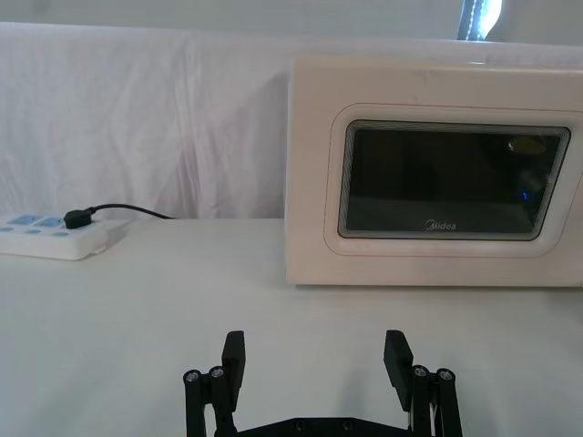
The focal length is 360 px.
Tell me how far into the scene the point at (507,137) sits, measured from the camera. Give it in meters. Approx. 0.361 m.
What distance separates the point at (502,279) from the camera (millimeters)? Approx. 423 mm.
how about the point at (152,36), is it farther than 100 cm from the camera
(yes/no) No.
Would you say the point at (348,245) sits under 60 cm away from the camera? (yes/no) Yes.
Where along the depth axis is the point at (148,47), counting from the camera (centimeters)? Approx. 57.3 cm.
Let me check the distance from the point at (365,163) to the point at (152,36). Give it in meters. Approx. 0.432 m.
